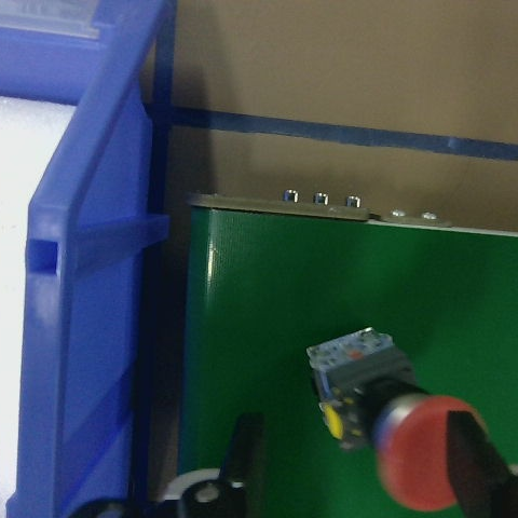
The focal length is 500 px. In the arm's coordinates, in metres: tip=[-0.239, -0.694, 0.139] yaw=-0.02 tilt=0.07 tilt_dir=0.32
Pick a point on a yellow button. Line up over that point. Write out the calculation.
Yellow button: at (335, 423)
Spot straight below the gripper: (341, 399)
Gap right in the picture ≈ -0.003 m
Gap up in the picture ≈ -0.011 m
Picture right, in the arm's axes = (cos(yaw), sin(yaw)) = (cos(-0.02), sin(-0.02)) = (1.000, -0.020)
Picture up, in the arm's axes = (-sin(yaw), cos(yaw)) = (0.020, 1.000)
Move = gap right × picture right + gap up × picture up = -0.003 × (1.000, -0.020) + (-0.011) × (0.020, 1.000) = (-0.003, -0.011) m
Goal = tip + move = (-0.239, -0.694) + (-0.003, -0.011) = (-0.242, -0.705) m
Length of the move = √((-0.003)² + (-0.011)²) = 0.011 m
Lined up already (within 0.02 m)? 0.011 < 0.02, so yes
